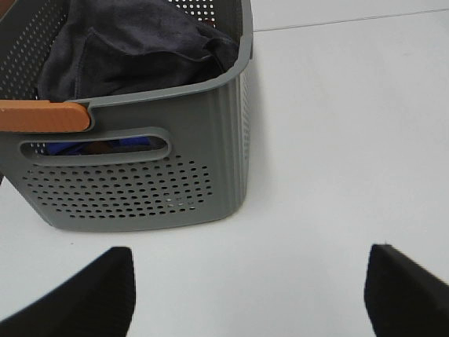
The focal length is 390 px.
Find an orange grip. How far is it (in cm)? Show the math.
Position in the image: (43, 117)
Edges: (45, 100), (45, 133)
Span in the image = 133 - 100 = 33 px
Real span ≈ 2.5 cm
Distance = focal length · real span / span in the image = 390 · 2.5 / 33 = 29.5 cm
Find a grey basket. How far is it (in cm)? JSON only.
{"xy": [134, 189], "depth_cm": 36.3}
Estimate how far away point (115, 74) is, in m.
0.449
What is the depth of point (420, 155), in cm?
48.4
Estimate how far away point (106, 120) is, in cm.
29.0
